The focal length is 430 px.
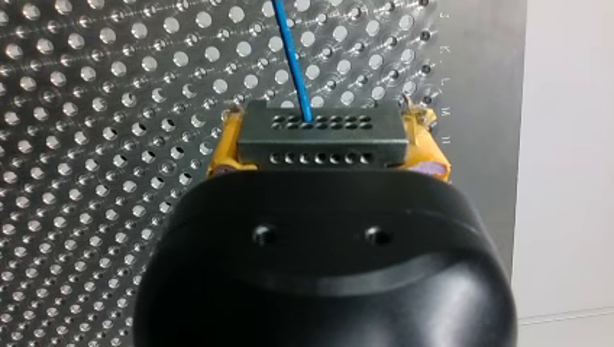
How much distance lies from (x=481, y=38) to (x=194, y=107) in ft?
0.613

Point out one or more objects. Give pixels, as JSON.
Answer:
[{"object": "blue cable", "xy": [293, 58]}, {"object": "connector", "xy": [320, 135]}]

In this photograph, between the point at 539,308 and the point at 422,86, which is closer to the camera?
the point at 422,86

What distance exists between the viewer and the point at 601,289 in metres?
1.020

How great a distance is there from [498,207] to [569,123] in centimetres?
62.8

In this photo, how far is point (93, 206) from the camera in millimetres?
317

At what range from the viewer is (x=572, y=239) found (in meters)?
0.953

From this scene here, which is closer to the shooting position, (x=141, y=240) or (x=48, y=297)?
(x=141, y=240)

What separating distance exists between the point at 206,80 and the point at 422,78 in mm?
139

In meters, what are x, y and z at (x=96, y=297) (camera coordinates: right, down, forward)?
(-0.170, 0.097, 0.354)

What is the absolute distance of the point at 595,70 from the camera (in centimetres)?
77.8

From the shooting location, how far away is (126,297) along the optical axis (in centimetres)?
35.4

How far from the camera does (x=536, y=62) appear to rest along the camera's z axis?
77.0cm

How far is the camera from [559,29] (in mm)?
741

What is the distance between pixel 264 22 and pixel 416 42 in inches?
3.72

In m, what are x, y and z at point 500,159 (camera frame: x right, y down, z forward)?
(0.136, -0.013, 0.305)

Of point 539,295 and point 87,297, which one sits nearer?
point 87,297

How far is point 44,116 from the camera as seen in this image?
0.288m
